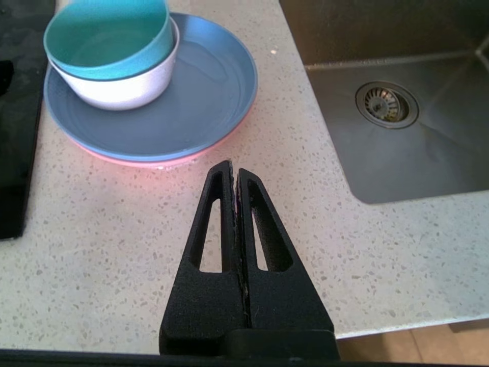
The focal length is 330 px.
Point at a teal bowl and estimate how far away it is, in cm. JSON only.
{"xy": [108, 36], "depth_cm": 33.4}
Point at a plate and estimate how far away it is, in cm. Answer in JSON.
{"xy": [160, 133], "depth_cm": 32.6}
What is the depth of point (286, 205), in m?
0.29
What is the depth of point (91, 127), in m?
0.32
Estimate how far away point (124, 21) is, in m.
0.33
